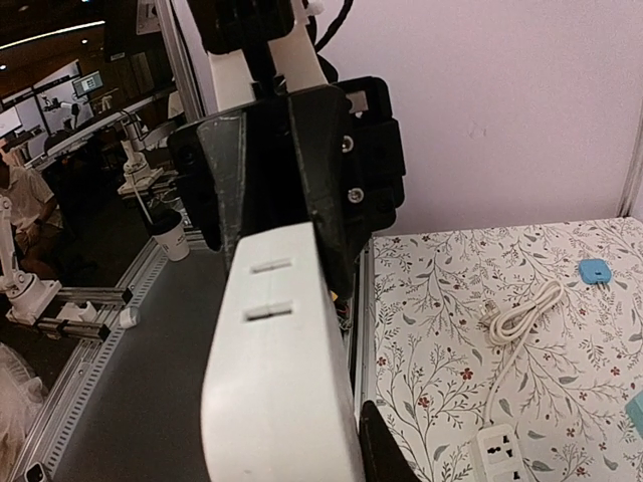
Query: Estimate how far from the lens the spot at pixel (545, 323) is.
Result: Approximately 18 inches.
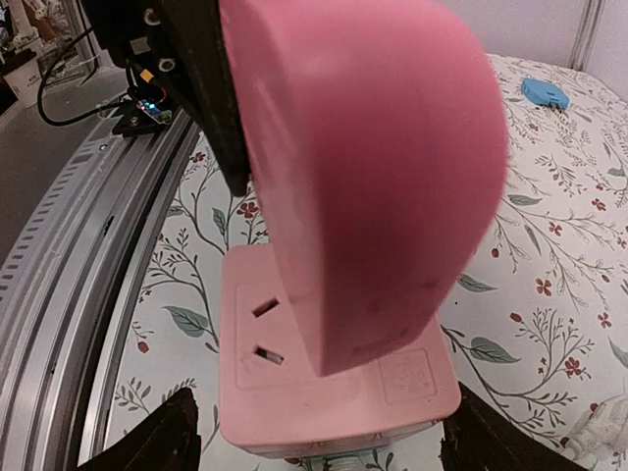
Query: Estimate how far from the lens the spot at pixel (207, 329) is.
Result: Approximately 7 inches.
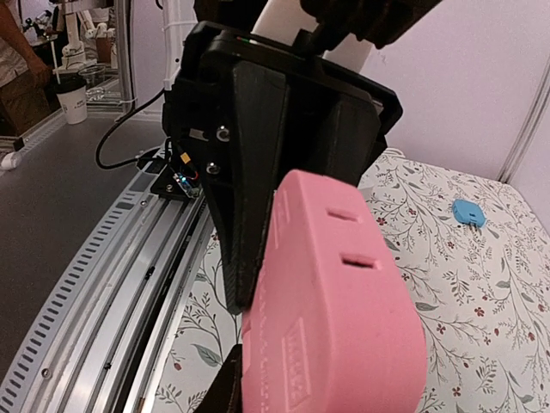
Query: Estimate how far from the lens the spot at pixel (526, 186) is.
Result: Approximately 22 inches.
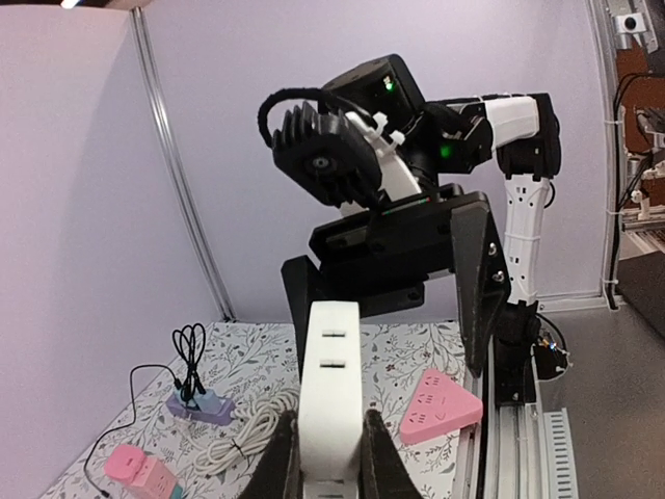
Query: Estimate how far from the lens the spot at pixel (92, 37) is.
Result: Approximately 25 inches.
